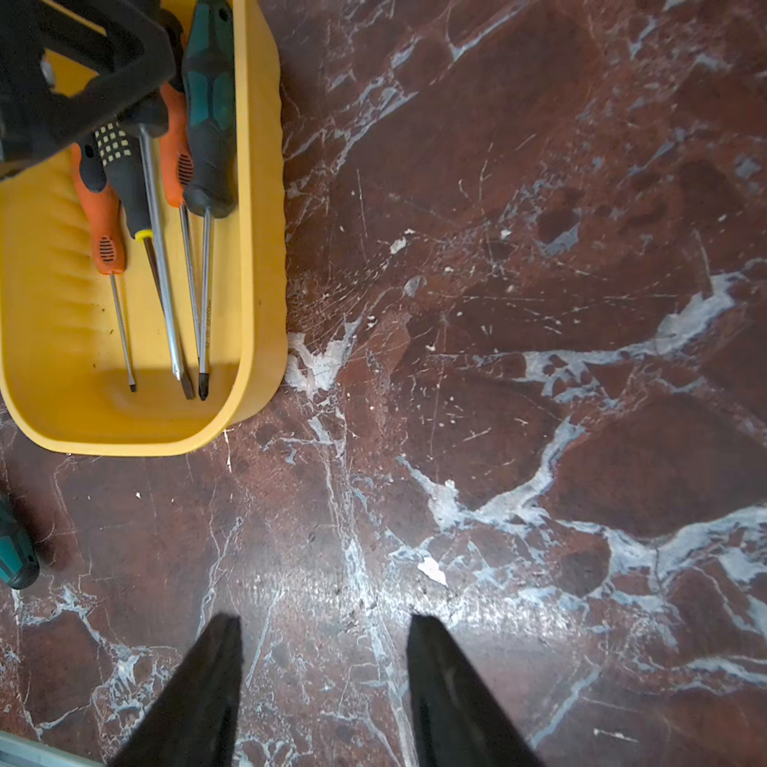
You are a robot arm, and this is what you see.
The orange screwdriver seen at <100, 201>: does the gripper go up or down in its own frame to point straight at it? Move the gripper up.
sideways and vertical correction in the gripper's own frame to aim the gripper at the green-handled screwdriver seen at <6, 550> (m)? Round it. It's 0.22m left and 0.14m down.
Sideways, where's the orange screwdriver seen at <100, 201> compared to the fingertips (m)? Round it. Best guess: 0.14m left.
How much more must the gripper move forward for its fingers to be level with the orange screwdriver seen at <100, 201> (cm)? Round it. 23cm ahead.
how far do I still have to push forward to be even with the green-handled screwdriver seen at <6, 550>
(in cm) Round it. Roughly 16cm.
